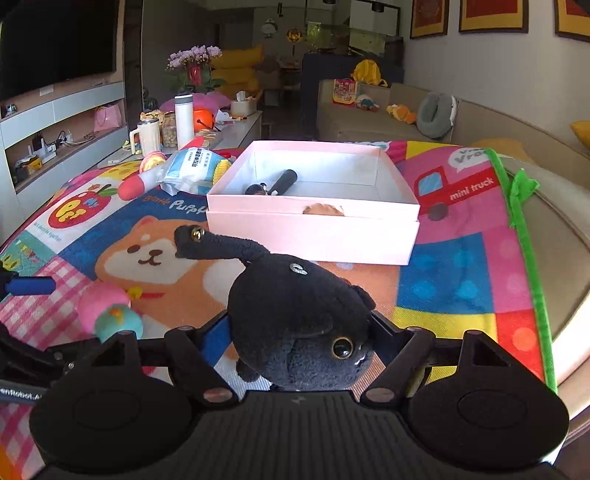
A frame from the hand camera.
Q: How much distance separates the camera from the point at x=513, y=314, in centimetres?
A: approximately 18.3 centimetres
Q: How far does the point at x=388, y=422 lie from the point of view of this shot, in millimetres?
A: approximately 47 millimetres
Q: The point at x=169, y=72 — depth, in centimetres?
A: approximately 145.9 centimetres
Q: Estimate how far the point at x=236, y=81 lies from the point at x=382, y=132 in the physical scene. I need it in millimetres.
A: approximately 1842 millimetres
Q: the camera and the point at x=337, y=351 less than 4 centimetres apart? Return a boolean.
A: false
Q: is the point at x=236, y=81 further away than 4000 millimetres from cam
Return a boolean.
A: false
